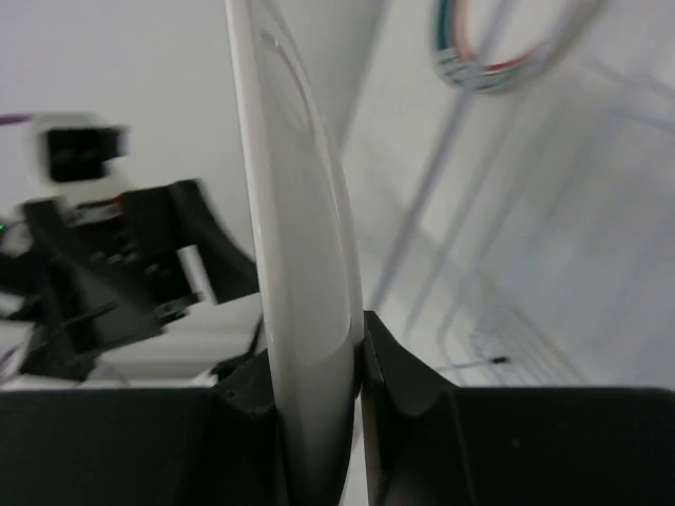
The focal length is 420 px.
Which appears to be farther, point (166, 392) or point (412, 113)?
point (412, 113)

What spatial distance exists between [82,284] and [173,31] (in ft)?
1.680

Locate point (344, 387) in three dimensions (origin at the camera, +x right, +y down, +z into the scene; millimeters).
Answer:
(0, 30, 97)

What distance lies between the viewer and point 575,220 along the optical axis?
0.277 meters

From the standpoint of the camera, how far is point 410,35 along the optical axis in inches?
18.21

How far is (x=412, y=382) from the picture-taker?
8.2 cm

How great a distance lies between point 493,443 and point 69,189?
1.098ft

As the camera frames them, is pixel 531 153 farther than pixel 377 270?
No

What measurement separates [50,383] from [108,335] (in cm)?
18.6

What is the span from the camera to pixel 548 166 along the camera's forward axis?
298mm

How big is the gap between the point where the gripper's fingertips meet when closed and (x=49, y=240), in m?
0.193

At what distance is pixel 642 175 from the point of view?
0.792 feet

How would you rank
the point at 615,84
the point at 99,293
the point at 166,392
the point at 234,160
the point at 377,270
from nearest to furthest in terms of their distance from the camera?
the point at 166,392, the point at 99,293, the point at 615,84, the point at 377,270, the point at 234,160

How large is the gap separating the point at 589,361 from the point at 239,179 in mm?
645

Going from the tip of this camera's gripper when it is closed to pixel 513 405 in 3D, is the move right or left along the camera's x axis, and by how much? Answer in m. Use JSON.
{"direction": "right", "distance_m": 0.016}

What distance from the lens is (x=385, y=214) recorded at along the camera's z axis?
0.487 meters

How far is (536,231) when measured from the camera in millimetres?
304

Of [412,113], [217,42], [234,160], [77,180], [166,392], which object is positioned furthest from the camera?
[234,160]

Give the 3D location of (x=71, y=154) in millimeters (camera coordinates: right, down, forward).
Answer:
(-189, -72, 283)

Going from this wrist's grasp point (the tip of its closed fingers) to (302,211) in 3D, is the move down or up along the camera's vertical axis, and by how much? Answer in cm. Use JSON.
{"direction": "up", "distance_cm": 3.1}

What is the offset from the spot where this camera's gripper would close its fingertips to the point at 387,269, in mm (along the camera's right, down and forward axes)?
(51, -9, 328)

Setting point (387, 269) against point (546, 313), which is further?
point (387, 269)

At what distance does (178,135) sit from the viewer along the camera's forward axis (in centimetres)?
68.3

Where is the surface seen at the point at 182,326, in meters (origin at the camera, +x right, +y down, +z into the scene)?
(-0.366, 0.154, 0.932)

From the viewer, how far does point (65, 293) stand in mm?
250

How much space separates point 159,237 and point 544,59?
1.031ft

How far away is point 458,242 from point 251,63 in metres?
0.323
